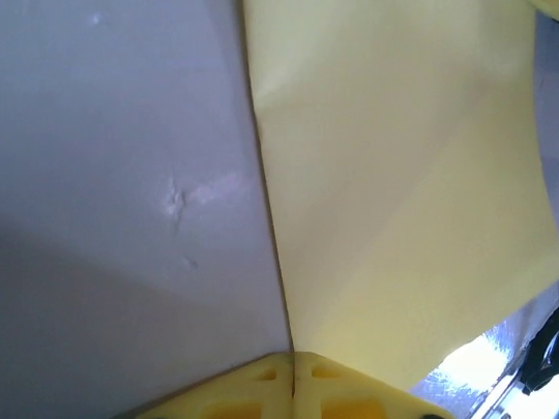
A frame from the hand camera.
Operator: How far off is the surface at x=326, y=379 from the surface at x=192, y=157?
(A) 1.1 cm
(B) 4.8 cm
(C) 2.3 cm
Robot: B
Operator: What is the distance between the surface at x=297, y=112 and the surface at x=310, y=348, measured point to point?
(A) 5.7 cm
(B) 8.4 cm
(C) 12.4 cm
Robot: A
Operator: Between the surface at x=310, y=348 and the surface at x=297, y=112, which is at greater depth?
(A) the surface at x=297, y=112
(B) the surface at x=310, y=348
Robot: B
